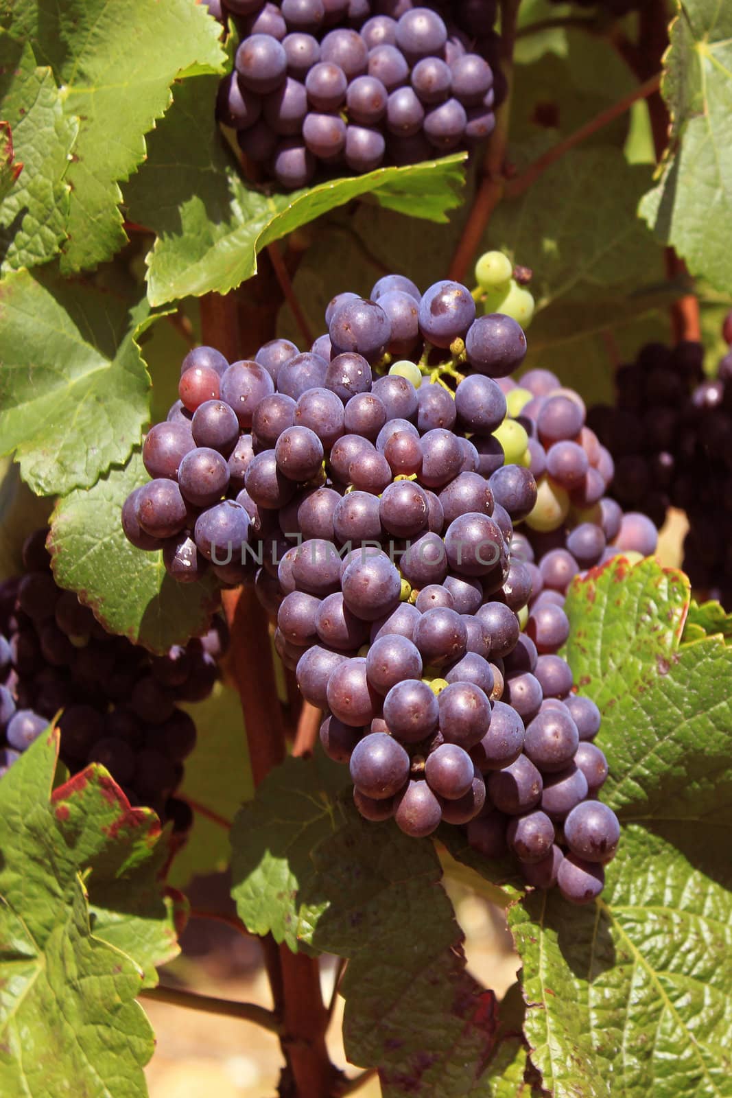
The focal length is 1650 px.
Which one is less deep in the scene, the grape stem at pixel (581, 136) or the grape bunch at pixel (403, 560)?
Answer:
the grape bunch
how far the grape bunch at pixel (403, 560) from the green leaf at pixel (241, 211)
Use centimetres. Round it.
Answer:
11 cm
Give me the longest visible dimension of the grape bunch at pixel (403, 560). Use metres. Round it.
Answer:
0.13 m
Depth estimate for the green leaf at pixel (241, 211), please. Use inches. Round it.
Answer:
16 in
